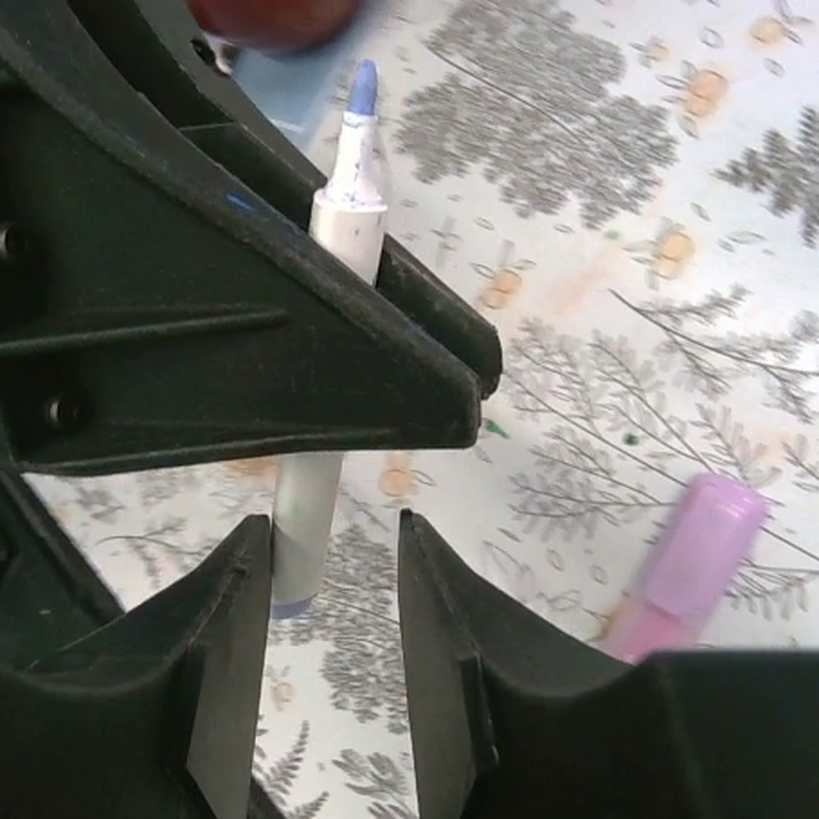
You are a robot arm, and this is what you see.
To place a cup beside the slim white pen seen at [348, 216] on the side away from the lilac cap seen at [704, 544], should it go left or right of the slim white pen seen at [348, 216] in the image?
left
If the arm carries something sideways from the slim white pen seen at [348, 216] to the lilac cap seen at [704, 544], which direction does it move across the picture, right or left?
right
If someone said the slim white pen seen at [348, 216] is nearer the camera than the lilac cap seen at [704, 544], would they be wrong or right?
right
Turn the image a quarter turn anticlockwise: which of the lilac cap seen at [704, 544] or the slim white pen seen at [348, 216] is then nearer the left-hand edge?
the slim white pen
